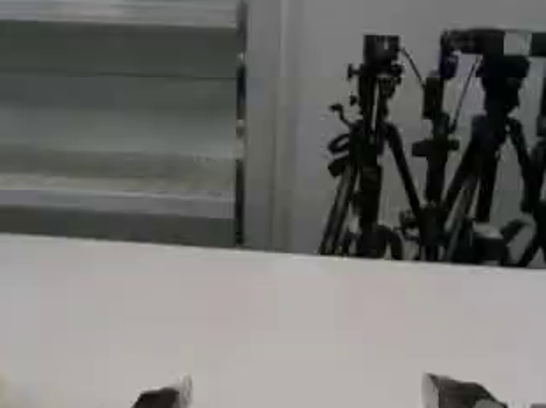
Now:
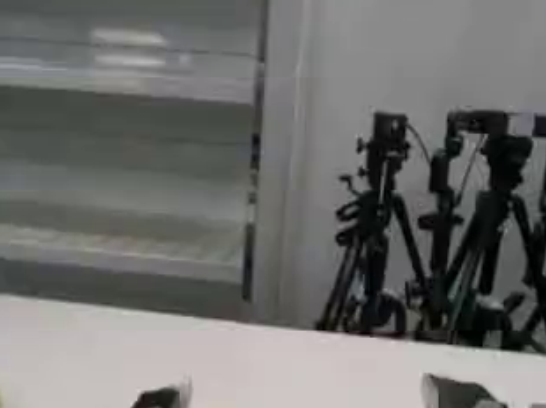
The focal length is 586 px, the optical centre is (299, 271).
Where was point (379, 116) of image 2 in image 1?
[369, 39]
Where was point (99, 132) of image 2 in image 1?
[78, 70]
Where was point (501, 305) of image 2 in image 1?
[498, 234]
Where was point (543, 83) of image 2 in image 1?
[539, 1]
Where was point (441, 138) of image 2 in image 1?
[434, 59]
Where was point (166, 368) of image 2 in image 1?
[159, 298]
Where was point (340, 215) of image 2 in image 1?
[332, 147]
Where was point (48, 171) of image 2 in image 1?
[27, 114]
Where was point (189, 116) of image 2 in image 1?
[171, 49]
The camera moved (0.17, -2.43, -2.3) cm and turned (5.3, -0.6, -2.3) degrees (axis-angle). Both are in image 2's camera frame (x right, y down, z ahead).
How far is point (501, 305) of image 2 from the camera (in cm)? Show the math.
Match in image 1: (498, 234)
Lens distortion: small
With the camera's turn undone = (498, 234) rotated by (-5.3, 0.6, 2.3) degrees = (505, 296)
Shift in y = 296 - 305 = -9 px, too small to triangulate
Estimated depth: about 137.2 cm
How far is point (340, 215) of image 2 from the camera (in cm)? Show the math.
Match in image 1: (332, 147)
Lens distortion: small
With the camera's turn undone = (332, 147) rotated by (-5.3, 0.6, 2.3) degrees = (341, 204)
Shift in y = 204 - 215 = -11 px
Pixels from centre = 204 - 271 = -67 px
Depth = (focal length * move down - pixels from centre * move ahead) / shift = (586 * (-2.43) - (-67) * (-2.3)) / (-11) = (-1423.98 - 154.1) / (-11) = -1578.08 / (-11) = 143.5 cm
